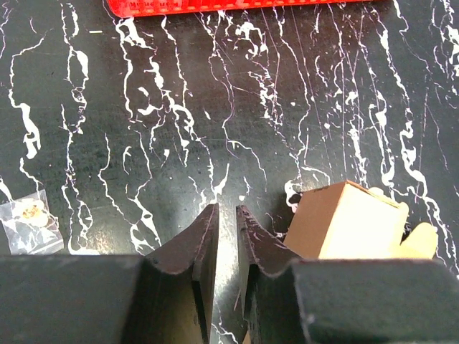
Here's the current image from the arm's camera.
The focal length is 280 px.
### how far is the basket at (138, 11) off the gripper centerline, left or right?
9 centimeters to the left

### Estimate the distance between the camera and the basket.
27 centimeters

